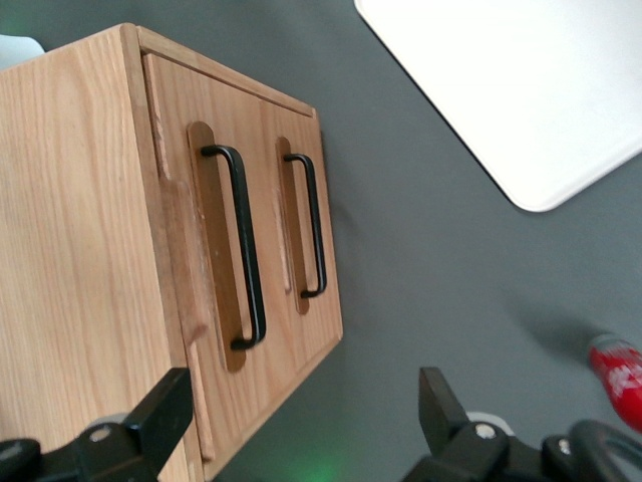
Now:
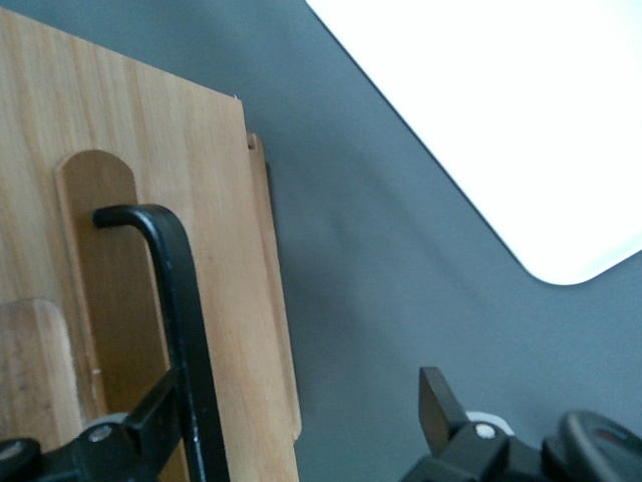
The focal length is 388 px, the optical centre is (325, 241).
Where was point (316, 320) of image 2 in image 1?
[357, 248]
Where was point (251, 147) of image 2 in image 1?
[310, 116]
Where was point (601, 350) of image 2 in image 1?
[561, 256]
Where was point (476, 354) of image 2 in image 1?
[477, 265]
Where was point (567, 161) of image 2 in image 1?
[540, 125]
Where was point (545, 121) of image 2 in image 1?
[525, 97]
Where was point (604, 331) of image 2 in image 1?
[563, 242]
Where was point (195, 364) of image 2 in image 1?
moved
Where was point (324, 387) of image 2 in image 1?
[362, 299]
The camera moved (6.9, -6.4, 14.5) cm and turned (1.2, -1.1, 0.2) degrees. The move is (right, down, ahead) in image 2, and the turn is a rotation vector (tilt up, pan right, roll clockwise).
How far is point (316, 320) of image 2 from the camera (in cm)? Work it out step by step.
In image 1: (357, 248)
Lens distortion: small
Without the rotation = (357, 248) rotated by (-1.2, 1.1, -0.2) degrees = (365, 256)
Disparity in y = 256 − 320 = -64 px
Pixels from centre = 256 − 241 = 15 px
Depth = (focal length × move down − pixels from centre × move ahead) ÷ disparity = (388 × (-6.4) − 15 × 14.5) ÷ (-64) = (-2483.2 − 217.5) ÷ (-64) = -2700.7 ÷ (-64) = 42.2 cm
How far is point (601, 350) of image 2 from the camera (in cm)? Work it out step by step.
In image 1: (561, 256)
Lens distortion: small
Without the rotation = (561, 256) rotated by (-1.2, 1.1, -0.2) degrees = (572, 264)
Disparity in y = 264 − 350 = -86 px
Pixels from centre = 264 − 241 = 23 px
Depth = (focal length × move down − pixels from centre × move ahead) ÷ disparity = (388 × (-6.4) − 23 × 14.5) ÷ (-86) = (-2483.2 − 333.5) ÷ (-86) = -2816.7 ÷ (-86) = 32.8 cm
